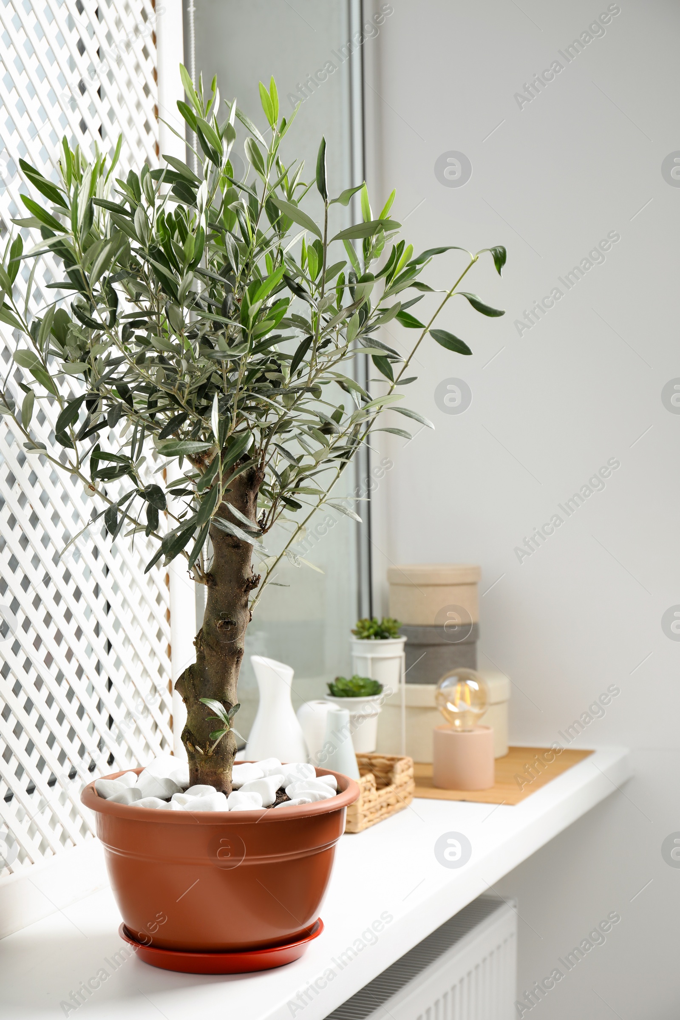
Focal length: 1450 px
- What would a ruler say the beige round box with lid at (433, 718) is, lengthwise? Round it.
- I'd put the beige round box with lid at (433, 718) at 0.2 metres.
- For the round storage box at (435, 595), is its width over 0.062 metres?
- Yes
